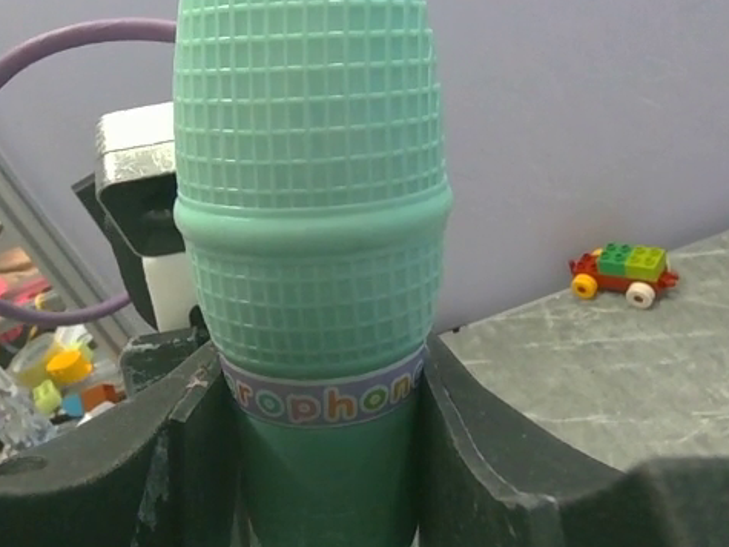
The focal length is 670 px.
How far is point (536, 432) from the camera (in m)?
0.087
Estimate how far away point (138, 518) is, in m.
0.069
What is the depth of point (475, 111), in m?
0.688
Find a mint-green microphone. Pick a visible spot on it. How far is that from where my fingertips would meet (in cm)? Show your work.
Where the fingertips would meet: at (328, 343), depth: about 14.9 cm
Mint-green microphone: at (312, 208), depth: about 8.5 cm
Ahead = object depth - fingertip depth = 8.5 - 14.9 = -6.4 cm
Right of the fingertips: about 0.0 cm
Down from the fingertips: about -2.5 cm
Straight-line distance = sqrt(ahead^2 + right^2 + down^2) = sqrt((-6.4)^2 + 0.0^2 + (-2.5)^2) = 6.9 cm
